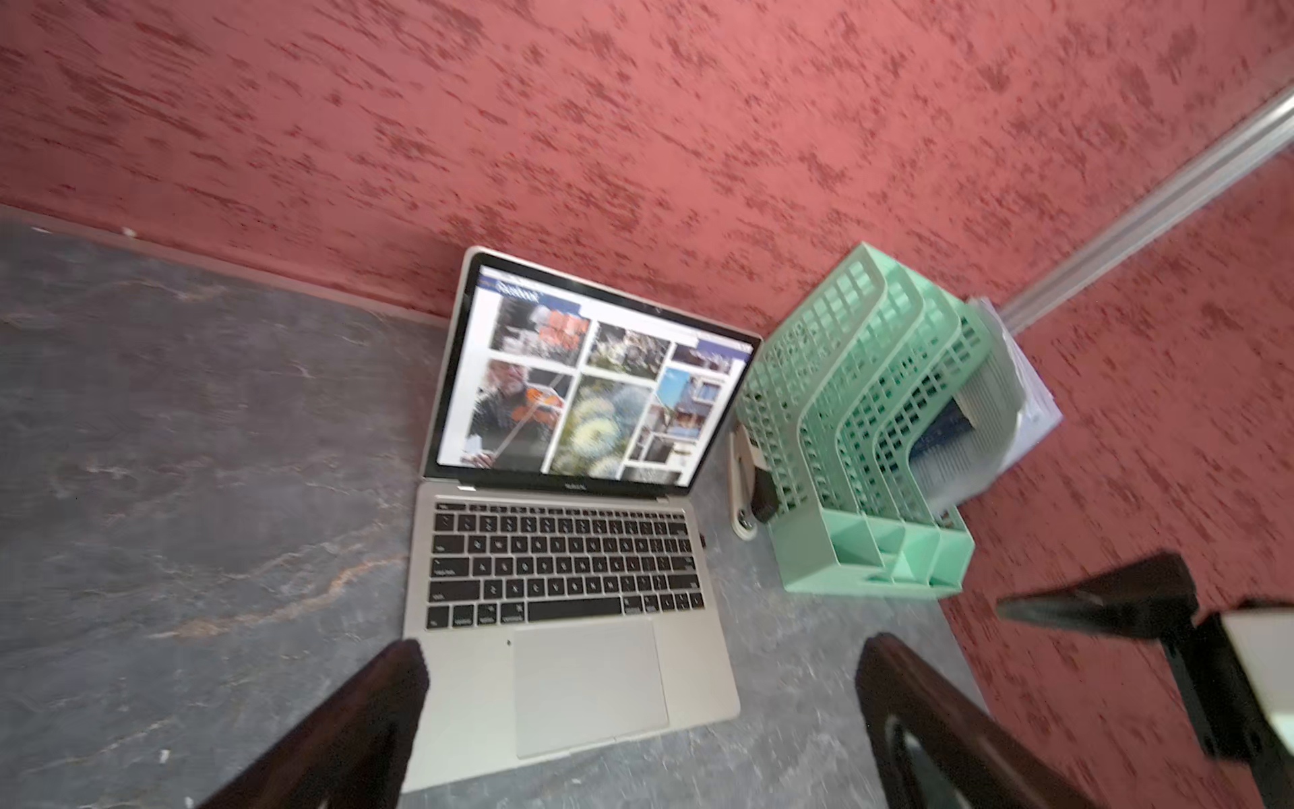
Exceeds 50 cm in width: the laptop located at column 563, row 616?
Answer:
No.
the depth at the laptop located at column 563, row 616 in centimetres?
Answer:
~41.2 cm.
